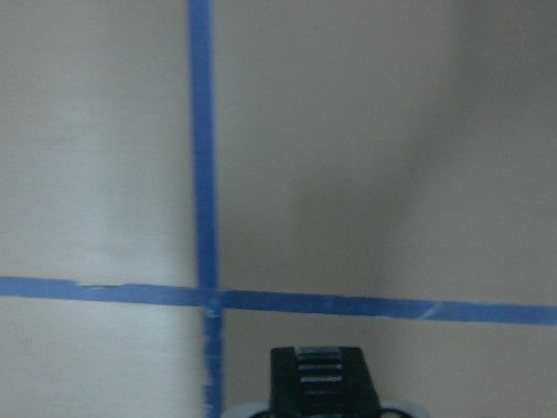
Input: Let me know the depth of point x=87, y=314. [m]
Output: 0.270 m
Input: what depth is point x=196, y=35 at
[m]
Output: 0.231 m
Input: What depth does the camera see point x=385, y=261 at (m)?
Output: 0.255 m
